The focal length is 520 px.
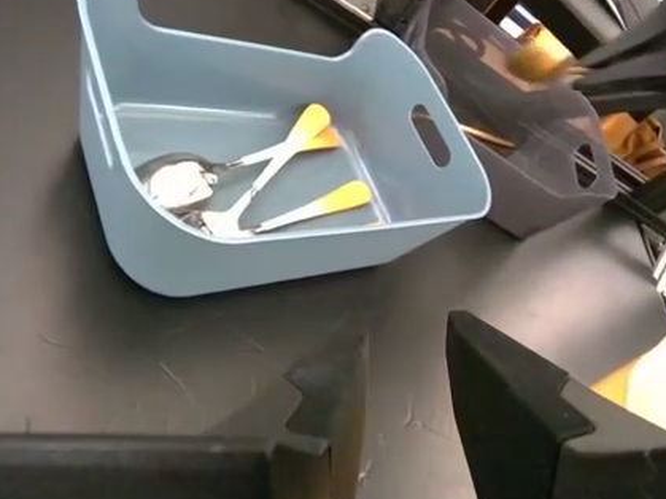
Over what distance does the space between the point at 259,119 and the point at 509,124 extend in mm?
297

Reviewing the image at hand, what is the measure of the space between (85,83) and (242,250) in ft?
0.345

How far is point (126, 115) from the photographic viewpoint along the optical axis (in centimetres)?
28.5

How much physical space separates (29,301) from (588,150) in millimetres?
455

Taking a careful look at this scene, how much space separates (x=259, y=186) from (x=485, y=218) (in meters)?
0.220

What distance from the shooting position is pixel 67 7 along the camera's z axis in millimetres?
309

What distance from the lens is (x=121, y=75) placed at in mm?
269

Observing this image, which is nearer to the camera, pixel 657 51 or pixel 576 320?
pixel 657 51

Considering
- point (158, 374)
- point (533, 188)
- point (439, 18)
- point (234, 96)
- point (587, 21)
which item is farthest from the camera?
point (587, 21)

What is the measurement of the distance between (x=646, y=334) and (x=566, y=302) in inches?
4.65

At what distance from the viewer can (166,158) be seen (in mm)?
272

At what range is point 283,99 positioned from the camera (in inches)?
13.14

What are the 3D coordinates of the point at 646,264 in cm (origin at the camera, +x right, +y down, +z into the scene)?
(35.6, 1.7, 56.6)

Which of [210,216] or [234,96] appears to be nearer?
[210,216]

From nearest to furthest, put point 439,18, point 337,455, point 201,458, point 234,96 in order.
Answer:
point 201,458
point 337,455
point 234,96
point 439,18

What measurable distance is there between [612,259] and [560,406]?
0.531 metres

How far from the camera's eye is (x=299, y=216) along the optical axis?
12.36 inches

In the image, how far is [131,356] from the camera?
9.03 inches

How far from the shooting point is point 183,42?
26.8 centimetres

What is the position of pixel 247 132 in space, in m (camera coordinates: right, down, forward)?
(-0.054, -0.074, 0.326)

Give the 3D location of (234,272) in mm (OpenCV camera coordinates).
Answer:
(-43, 10, 230)

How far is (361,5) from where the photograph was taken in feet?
1.544

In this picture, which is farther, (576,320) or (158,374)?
(576,320)
